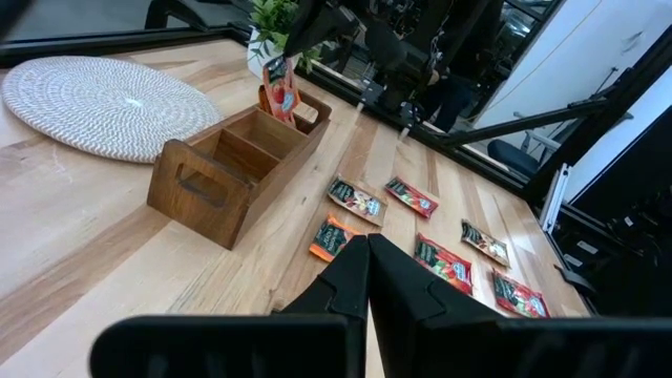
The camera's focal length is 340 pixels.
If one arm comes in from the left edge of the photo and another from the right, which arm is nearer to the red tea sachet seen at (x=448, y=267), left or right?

right

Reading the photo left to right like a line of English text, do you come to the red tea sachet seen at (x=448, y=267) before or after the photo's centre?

after

